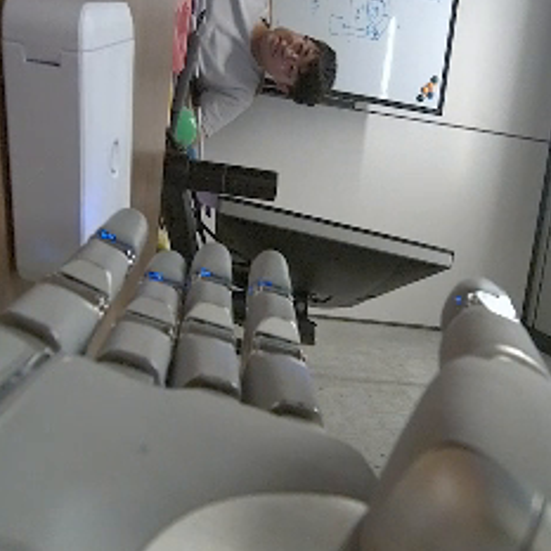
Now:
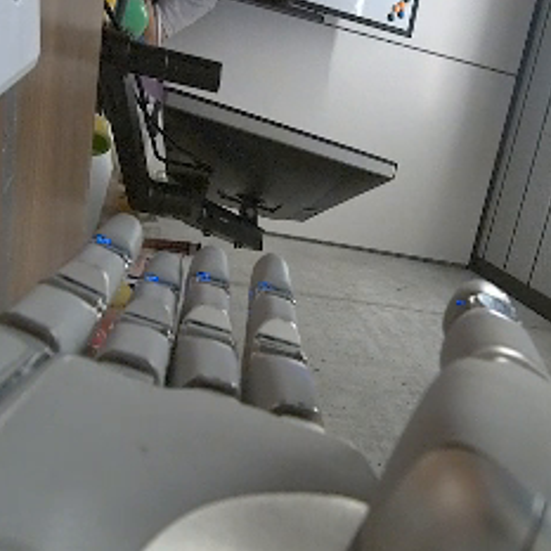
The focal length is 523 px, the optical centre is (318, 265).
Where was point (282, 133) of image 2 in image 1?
[338, 232]
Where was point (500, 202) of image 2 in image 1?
[546, 268]
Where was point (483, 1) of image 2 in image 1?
[509, 74]
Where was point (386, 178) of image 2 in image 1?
[444, 267]
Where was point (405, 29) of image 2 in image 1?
[435, 108]
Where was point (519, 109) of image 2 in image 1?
out of view
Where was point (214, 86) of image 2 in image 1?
[270, 195]
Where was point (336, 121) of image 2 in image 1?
[373, 201]
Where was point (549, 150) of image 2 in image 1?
out of view
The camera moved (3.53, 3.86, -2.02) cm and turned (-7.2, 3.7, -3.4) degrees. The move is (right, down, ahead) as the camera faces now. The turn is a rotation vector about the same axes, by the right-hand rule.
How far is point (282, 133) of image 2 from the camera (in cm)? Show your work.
Match in image 1: (338, 232)
Lens distortion: small, but non-square pixels can throw off triangulation
Depth by eye ≈ 78.6 cm
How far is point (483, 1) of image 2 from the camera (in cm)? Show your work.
Match in image 1: (509, 74)
Lens distortion: small, but non-square pixels can throw off triangulation
Depth by eye ≈ 221.6 cm
